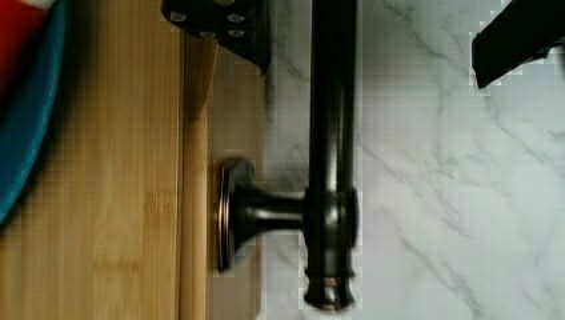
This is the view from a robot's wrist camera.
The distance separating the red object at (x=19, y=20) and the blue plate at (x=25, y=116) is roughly 3.7 cm.
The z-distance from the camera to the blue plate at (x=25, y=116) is 15.8 cm.
